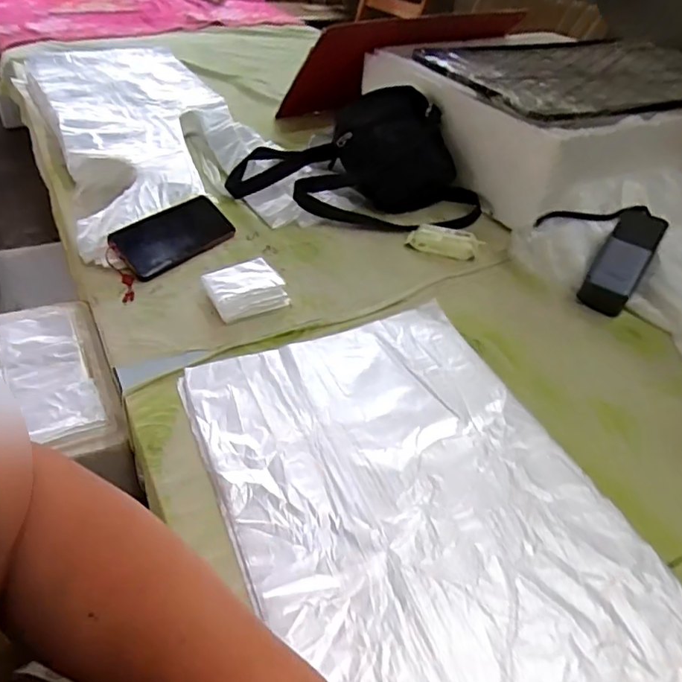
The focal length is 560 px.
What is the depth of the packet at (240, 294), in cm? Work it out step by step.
Opposite edges: (210, 301), (283, 278)
Actual size across the line of sight ≈ 9.0 cm
Size in pixels = sqrt((283 - 210)^2 + (301 - 278)^2) = 77 px
Distance from the camera = focal length * actual size / size in pixels = 560 * 9.0 / 77 = 65.5 cm
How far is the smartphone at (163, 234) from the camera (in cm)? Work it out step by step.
Opposite edges: (120, 260), (220, 211)
Actual size across the line of sight ≈ 15.3 cm
Size in pixels = sqrt((220 - 120)^2 + (260 - 211)^2) = 111 px
Distance from the camera = focal length * actual size / size in pixels = 560 * 15.3 / 111 = 77.2 cm
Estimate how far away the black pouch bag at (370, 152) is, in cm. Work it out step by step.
Opposite edges: (226, 190), (473, 191)
Actual size across the line of sight ≈ 37.4 cm
Size in pixels = sqrt((473 - 226)^2 + (191 - 190)^2) = 247 px
Distance from the camera = focal length * actual size / size in pixels = 560 * 37.4 / 247 = 84.8 cm
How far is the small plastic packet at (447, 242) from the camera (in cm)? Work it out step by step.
Opposite edges: (408, 234), (478, 249)
Actual size across the line of sight ≈ 9.9 cm
Size in pixels = sqrt((478 - 408)^2 + (249 - 234)^2) = 72 px
Distance from the camera = focal length * actual size / size in pixels = 560 * 9.9 / 72 = 77.0 cm
